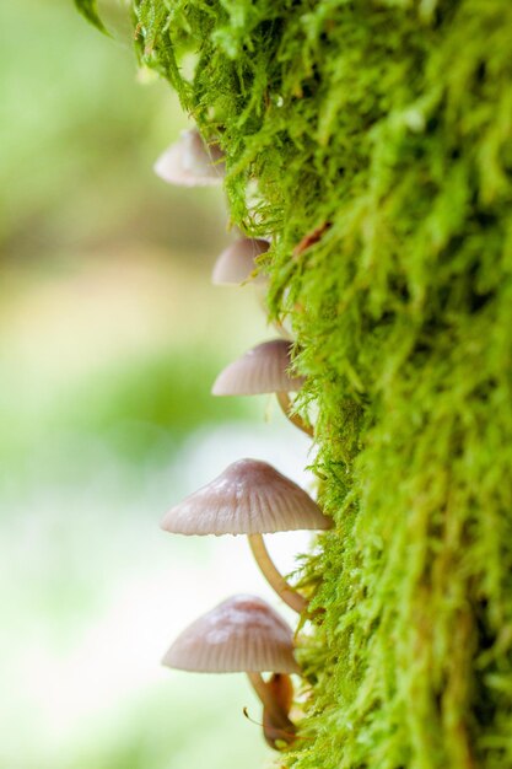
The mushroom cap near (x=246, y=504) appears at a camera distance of 0.15 m.
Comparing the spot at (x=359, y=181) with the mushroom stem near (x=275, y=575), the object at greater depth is the mushroom stem near (x=275, y=575).
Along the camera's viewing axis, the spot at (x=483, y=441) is 0.11 m out.
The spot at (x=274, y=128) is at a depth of 0.13 m.
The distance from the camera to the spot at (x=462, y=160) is 0.11 m.
